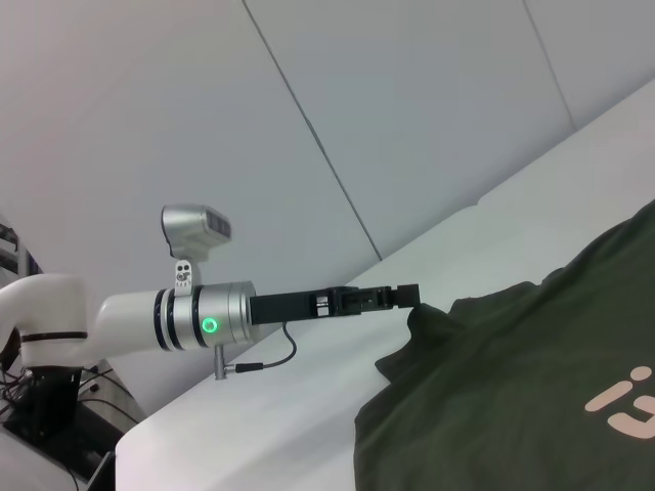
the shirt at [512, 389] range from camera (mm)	469
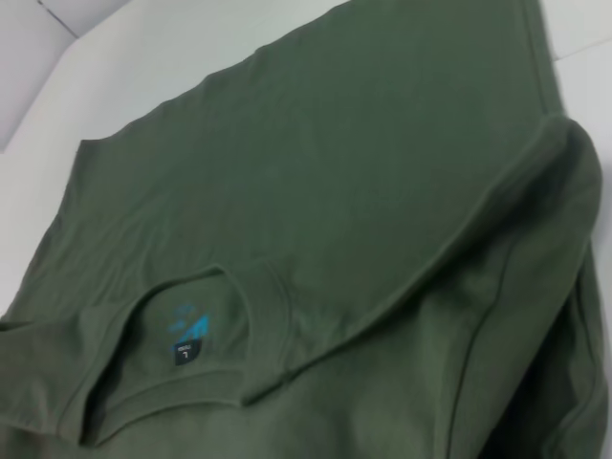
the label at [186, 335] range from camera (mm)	372
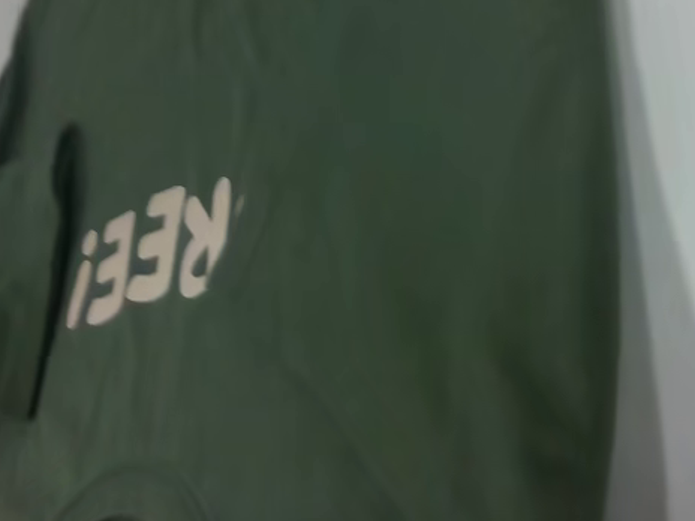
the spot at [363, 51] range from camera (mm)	325
